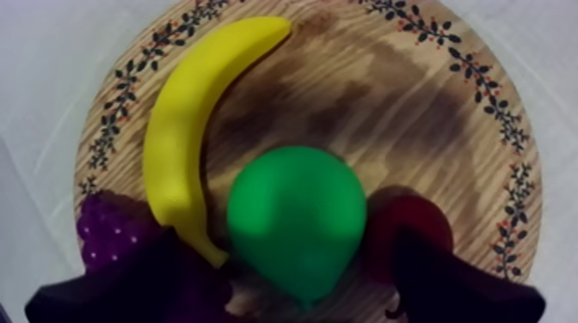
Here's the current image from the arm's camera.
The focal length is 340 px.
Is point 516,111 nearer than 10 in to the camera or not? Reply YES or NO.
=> YES.
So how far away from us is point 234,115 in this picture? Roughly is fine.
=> About 8 in.
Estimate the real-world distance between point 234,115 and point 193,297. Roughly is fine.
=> About 4 in.
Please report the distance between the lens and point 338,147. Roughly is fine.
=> About 7 in.
